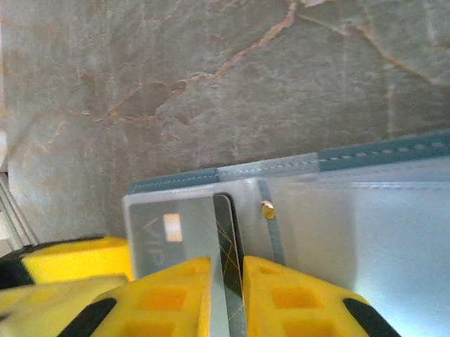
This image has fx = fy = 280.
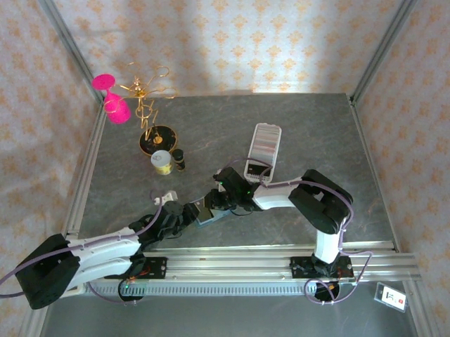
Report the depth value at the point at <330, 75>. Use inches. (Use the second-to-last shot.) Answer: 3
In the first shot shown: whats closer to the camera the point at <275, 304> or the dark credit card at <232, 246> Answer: point at <275, 304>
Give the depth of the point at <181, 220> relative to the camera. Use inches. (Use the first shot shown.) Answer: 4
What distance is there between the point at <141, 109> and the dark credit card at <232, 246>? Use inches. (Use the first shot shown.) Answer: 3
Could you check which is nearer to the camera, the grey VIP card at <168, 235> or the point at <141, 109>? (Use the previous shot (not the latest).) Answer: grey VIP card at <168, 235>
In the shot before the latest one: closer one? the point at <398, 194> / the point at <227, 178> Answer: point at <398, 194>
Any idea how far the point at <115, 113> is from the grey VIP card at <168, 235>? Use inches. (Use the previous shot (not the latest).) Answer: 3
